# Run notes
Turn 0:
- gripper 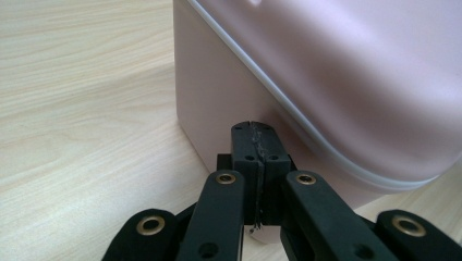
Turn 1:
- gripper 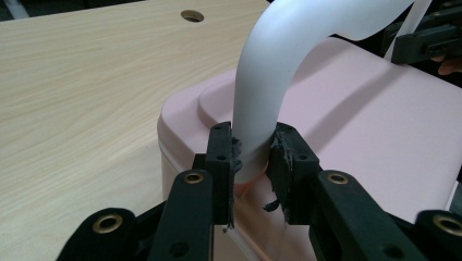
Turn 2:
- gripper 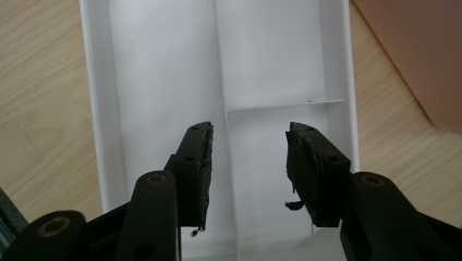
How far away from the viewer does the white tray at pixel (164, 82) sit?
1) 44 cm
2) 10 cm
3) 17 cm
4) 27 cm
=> 3) 17 cm
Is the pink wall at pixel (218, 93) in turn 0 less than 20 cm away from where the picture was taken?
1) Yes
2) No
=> 1) Yes
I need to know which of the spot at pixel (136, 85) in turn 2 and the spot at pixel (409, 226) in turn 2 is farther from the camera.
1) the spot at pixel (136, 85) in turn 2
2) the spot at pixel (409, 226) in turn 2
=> 1) the spot at pixel (136, 85) in turn 2
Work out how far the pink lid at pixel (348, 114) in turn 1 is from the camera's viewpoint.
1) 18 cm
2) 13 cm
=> 1) 18 cm
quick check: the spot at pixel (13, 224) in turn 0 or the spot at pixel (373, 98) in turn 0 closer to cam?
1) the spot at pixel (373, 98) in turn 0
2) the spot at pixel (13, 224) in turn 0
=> 1) the spot at pixel (373, 98) in turn 0
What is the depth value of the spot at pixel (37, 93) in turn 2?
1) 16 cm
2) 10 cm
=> 1) 16 cm
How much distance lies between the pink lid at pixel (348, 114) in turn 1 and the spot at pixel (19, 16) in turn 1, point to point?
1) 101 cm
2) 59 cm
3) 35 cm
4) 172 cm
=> 4) 172 cm
